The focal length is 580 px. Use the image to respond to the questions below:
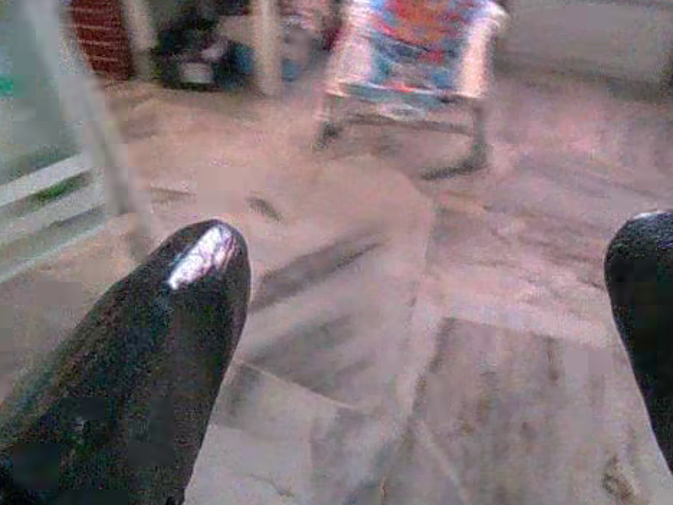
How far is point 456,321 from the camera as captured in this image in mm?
1109

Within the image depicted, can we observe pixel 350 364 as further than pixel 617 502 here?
Yes

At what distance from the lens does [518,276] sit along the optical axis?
119.6cm

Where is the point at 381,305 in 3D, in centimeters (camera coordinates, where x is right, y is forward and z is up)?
(9.1, 114.7, -10.5)

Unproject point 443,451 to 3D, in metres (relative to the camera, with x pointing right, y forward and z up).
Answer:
(0.170, 0.916, -0.313)

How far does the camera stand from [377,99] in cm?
139.2

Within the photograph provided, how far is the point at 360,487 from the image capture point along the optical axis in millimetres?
878

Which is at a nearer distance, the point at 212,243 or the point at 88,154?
the point at 212,243

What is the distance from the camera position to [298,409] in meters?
0.974

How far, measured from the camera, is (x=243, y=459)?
35.86 inches

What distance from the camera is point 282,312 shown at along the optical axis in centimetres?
113.1

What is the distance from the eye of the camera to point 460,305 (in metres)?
1.141

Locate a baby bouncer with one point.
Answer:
(416, 26)

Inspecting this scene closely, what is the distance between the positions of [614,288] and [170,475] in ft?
0.248

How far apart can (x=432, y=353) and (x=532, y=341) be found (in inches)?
7.65

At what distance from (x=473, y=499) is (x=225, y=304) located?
87.8cm

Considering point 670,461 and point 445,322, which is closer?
point 670,461
